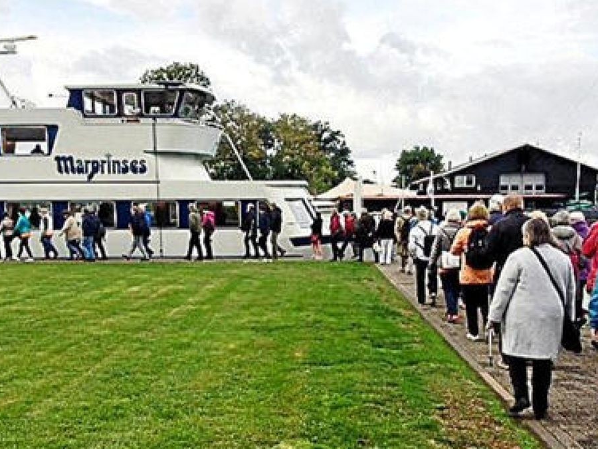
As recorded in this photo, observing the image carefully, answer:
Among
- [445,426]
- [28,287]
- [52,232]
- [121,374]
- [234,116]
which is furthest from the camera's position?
[234,116]

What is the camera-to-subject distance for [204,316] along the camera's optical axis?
12147 mm

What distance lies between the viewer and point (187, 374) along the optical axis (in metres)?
7.85

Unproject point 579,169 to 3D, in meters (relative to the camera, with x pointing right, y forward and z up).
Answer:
(22.11, 60.44, 4.34)

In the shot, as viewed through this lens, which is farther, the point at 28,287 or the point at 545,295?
the point at 28,287

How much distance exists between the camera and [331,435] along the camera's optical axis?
18.8ft

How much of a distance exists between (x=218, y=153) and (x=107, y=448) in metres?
54.8

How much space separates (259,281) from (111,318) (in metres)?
5.95

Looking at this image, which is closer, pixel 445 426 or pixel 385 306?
pixel 445 426

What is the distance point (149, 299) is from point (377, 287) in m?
5.06

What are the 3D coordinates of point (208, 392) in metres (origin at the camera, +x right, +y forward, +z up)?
(-0.82, 7.06, -1.53)

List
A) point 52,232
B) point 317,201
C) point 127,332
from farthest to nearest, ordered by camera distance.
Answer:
point 317,201, point 52,232, point 127,332

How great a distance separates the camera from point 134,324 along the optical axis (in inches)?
449

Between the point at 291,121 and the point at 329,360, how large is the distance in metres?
59.4

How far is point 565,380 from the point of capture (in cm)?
789

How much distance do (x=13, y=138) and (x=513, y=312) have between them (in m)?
22.6

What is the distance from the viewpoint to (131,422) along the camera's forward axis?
6.07 meters

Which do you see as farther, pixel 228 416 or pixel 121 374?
pixel 121 374

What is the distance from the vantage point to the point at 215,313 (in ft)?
40.8

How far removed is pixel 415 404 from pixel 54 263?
18.5 metres

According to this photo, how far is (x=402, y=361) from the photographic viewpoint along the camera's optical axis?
8616 millimetres

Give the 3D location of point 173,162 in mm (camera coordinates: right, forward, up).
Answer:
(-4161, 25682, 2043)

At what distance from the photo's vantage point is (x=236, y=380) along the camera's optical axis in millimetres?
7575
